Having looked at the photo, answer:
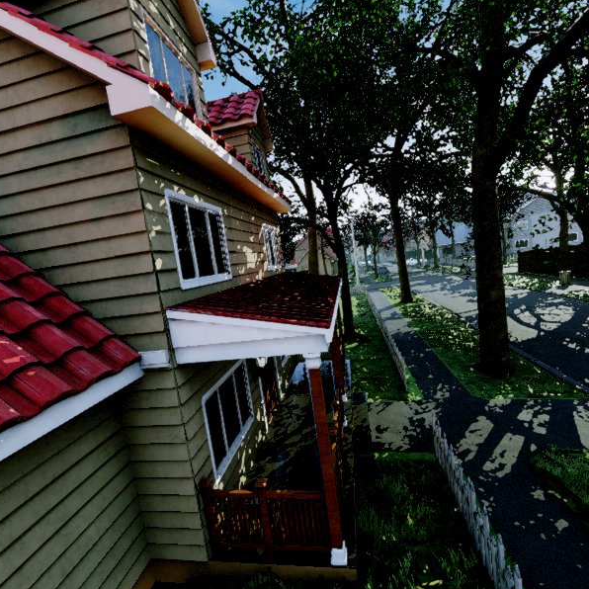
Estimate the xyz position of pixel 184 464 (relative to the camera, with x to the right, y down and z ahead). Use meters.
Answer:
(-1.47, 2.26, 4.15)

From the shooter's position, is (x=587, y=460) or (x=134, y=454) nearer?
(x=134, y=454)

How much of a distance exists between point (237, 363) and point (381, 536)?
11.8ft

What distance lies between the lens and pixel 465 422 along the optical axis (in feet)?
25.0

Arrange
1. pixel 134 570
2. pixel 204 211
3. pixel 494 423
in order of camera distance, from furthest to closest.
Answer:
pixel 494 423 → pixel 204 211 → pixel 134 570

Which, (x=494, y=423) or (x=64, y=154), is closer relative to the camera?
(x=64, y=154)

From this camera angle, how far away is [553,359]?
1093cm

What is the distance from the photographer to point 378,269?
2102 inches

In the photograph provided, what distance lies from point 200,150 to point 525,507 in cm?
754

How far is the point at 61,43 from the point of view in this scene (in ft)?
11.1

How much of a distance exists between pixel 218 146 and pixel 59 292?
3.16 m

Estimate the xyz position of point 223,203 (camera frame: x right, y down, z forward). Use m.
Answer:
(-1.45, -1.86, 6.43)

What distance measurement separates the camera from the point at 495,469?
5.98 meters

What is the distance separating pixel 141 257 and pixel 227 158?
8.48ft

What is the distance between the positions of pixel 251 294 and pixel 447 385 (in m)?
7.31

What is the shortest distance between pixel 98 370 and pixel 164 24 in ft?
16.8

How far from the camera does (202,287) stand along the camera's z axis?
16.5ft

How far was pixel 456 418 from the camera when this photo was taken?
785 centimetres

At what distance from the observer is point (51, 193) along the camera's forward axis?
395cm

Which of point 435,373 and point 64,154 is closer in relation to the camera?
point 64,154

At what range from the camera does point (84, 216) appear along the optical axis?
12.8ft

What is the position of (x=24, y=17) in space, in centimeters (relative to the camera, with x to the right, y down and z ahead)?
(-295, -302, 341)

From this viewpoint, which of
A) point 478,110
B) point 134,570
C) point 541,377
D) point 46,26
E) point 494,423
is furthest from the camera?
point 541,377
